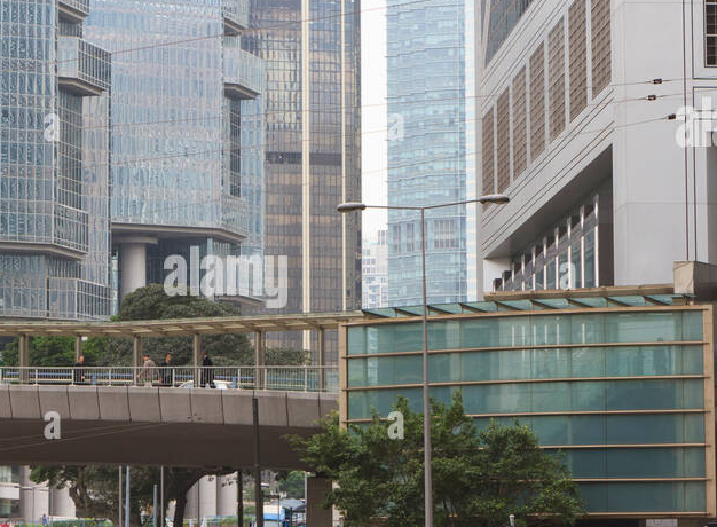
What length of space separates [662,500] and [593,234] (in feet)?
71.9

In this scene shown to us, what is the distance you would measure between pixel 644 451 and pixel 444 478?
1110 cm

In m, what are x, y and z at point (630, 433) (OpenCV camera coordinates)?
(8.90, 5.59, 61.01)

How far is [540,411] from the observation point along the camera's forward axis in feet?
203

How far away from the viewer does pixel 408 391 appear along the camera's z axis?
206ft

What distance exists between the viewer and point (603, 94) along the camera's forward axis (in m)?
75.6

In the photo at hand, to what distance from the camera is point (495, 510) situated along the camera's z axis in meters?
52.4

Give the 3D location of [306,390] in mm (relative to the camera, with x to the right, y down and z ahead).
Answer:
(-1898, 4620, 67164)

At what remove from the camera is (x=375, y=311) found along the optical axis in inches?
2557

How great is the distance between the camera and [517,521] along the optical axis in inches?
2108

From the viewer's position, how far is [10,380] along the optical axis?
66.8 meters

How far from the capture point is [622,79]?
7331cm

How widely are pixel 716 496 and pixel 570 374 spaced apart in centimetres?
613

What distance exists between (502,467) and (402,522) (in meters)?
3.62

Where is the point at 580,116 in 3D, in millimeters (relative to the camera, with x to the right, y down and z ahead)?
(9452, -6283, 80047)

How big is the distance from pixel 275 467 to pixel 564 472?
23140 mm

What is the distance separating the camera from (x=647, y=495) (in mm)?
60787

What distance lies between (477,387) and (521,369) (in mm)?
1685

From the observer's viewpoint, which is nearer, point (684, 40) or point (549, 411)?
point (549, 411)
